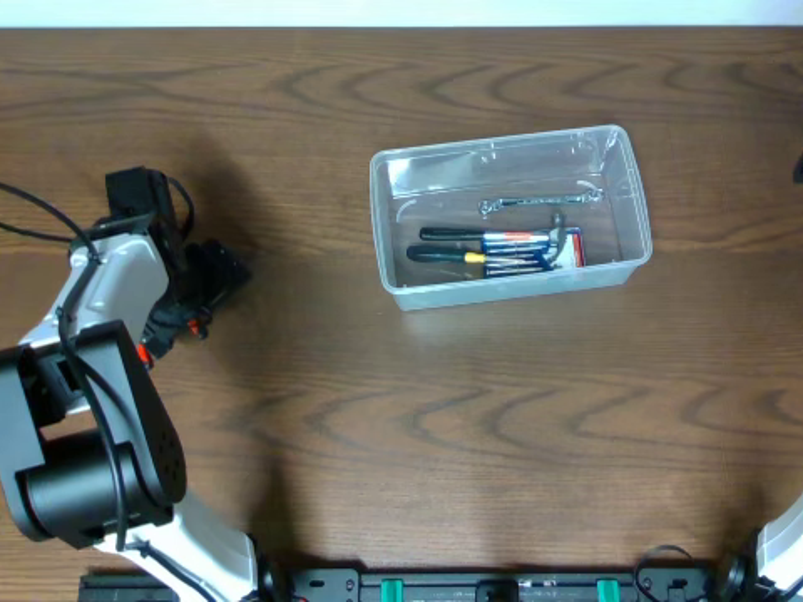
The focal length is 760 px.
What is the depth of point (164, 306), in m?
0.771
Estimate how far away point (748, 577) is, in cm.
69.9
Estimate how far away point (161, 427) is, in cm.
50.3
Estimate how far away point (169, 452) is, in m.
0.506
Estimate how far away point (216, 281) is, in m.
0.843
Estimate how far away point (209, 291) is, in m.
0.840
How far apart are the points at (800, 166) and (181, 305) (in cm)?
63.0
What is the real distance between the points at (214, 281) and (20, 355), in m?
0.375
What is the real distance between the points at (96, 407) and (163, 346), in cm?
39.6
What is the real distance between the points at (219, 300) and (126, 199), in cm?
16.1
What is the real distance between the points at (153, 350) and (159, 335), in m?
0.033
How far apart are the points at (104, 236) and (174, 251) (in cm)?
6.0
